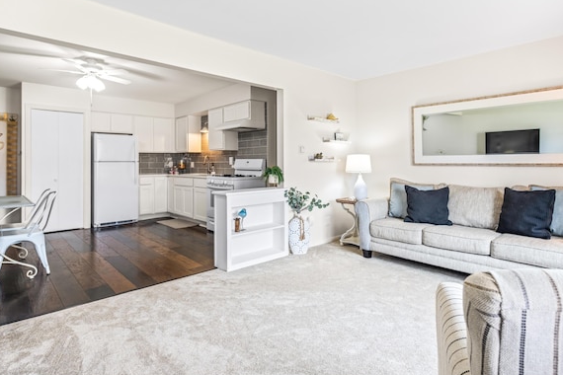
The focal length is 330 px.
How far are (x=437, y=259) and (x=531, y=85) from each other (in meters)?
2.13

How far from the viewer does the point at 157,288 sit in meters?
3.02

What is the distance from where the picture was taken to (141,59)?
9.54ft

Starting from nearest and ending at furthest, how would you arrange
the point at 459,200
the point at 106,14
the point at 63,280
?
the point at 106,14, the point at 63,280, the point at 459,200

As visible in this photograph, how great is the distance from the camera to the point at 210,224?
5.43 meters

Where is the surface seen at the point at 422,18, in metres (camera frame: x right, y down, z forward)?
(1.26, -1.52, 2.98)

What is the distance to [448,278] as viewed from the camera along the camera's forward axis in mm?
3349

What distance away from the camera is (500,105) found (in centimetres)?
375

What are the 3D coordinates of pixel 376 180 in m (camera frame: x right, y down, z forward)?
(1.42, -0.11, 4.97)

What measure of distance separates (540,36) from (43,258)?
5.57m

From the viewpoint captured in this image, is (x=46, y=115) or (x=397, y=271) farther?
(x=46, y=115)

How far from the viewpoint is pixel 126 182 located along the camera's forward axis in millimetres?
6081

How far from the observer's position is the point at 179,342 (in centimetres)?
212

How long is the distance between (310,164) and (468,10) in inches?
93.3

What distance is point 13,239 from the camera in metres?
3.17

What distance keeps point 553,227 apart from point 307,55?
3.06 meters

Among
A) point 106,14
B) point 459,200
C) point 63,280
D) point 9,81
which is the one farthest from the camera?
point 9,81

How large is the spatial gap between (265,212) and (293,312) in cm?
176

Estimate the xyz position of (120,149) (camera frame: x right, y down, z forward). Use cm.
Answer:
(-297, -70, 599)

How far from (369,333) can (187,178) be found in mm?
4880

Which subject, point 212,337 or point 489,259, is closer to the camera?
point 212,337

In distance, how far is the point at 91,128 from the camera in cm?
582

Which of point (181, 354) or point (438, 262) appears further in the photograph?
point (438, 262)
